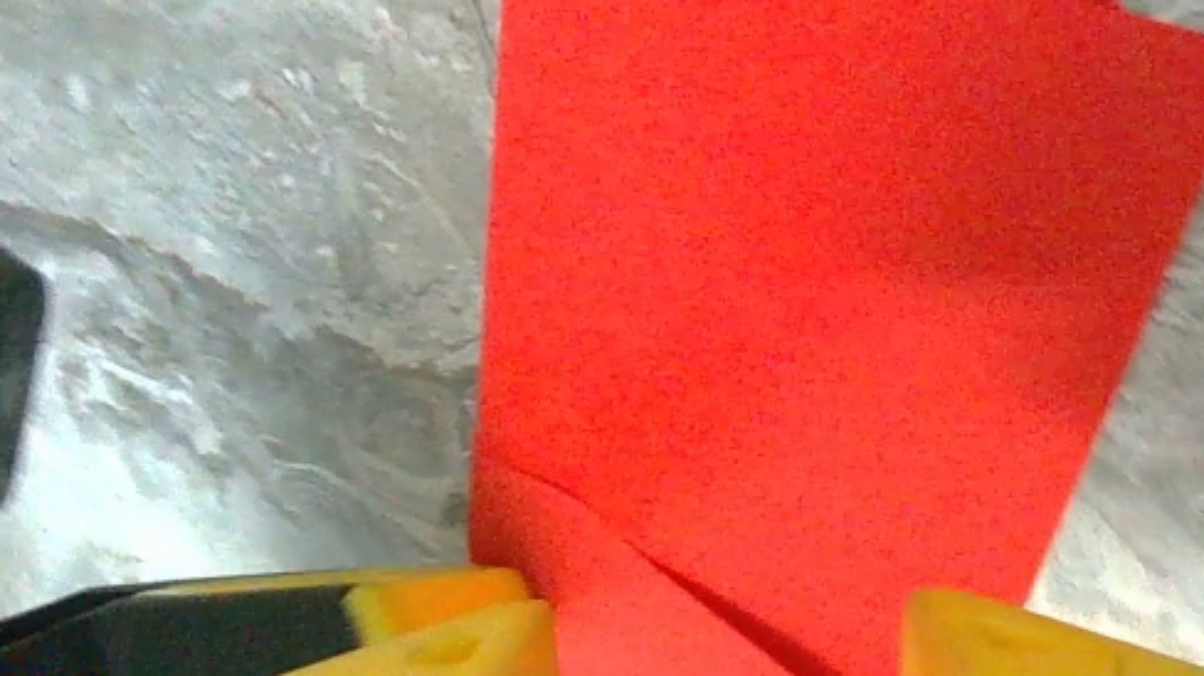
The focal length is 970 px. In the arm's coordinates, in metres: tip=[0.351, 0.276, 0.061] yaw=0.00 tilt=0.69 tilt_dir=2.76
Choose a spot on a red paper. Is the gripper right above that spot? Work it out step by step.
Red paper: at (842, 203)
Where the gripper would land: (928, 492)
Offset right in the image ≈ -0.012 m
Offset up in the image ≈ 0.037 m
Image right, in the arm's axes = (cos(yaw), sin(yaw)) = (cos(0.00), sin(0.00)) = (1.000, 0.000)
Image up, in the arm's axes = (-sin(yaw), cos(yaw)) = (0.000, 1.000)
Move = offset right · image right + offset up · image up = -0.012 · (1.000, 0.000) + 0.037 · (0.000, 1.000) = (-0.012, 0.037) m
Goal = tip + move = (0.351, 0.276) + (-0.012, 0.037) = (0.339, 0.313) m
Length of the move = √((-0.012)² + 0.037²) = 0.039 m
Lined up (within 0.02 m)? 0.039 ≥ 0.02, so no
